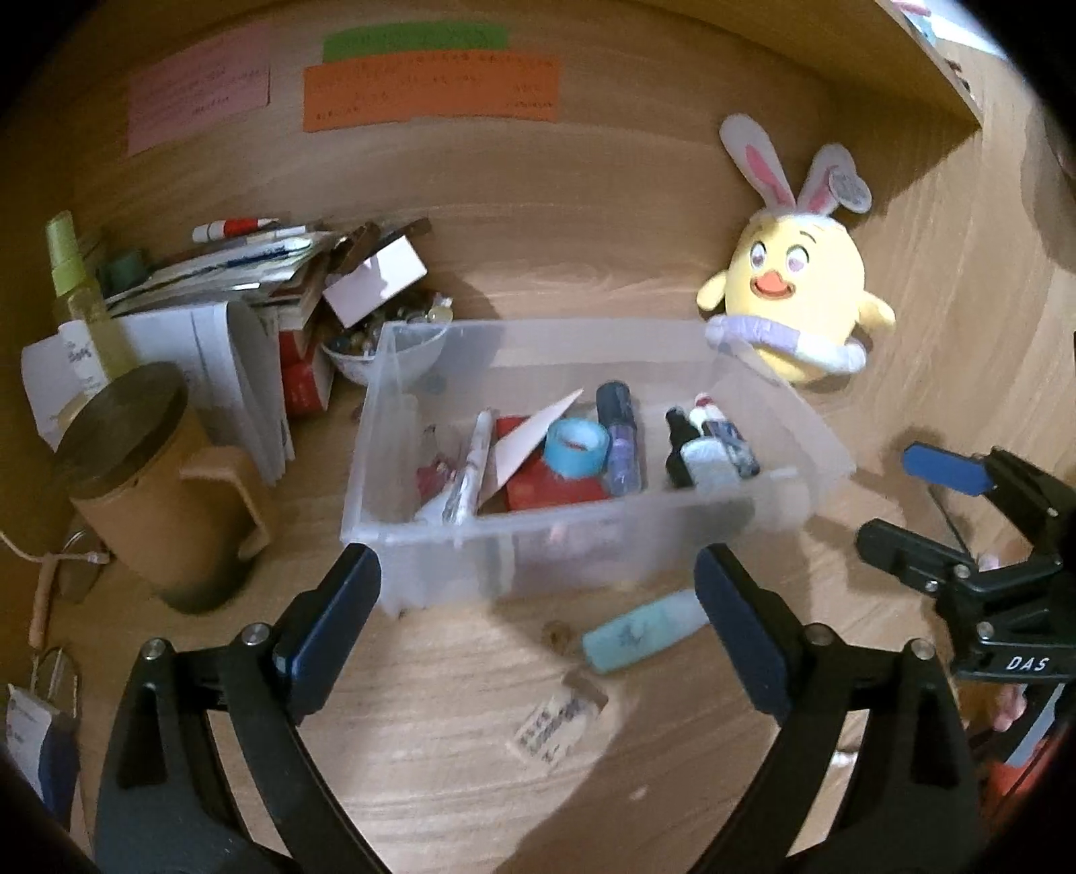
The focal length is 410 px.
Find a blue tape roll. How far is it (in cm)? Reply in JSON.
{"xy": [577, 444], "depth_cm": 26.5}
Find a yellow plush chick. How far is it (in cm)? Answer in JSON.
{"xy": [793, 296], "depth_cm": 30.5}
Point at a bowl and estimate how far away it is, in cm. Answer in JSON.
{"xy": [416, 359], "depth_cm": 27.0}
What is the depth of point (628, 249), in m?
0.380
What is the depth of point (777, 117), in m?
0.292
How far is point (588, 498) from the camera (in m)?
0.227
